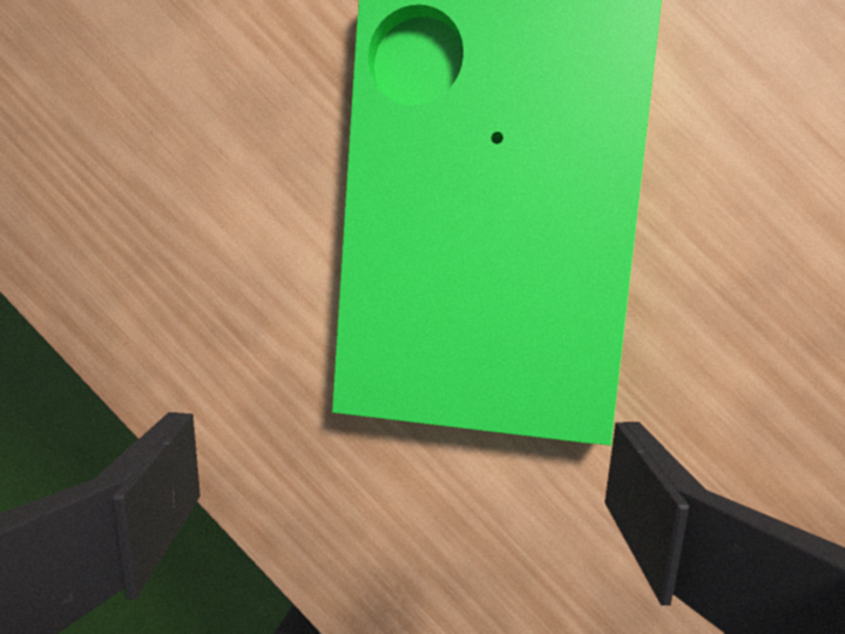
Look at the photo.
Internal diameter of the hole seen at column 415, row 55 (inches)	2 inches
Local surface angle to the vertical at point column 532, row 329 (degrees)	90 degrees
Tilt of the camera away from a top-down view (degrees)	10 degrees
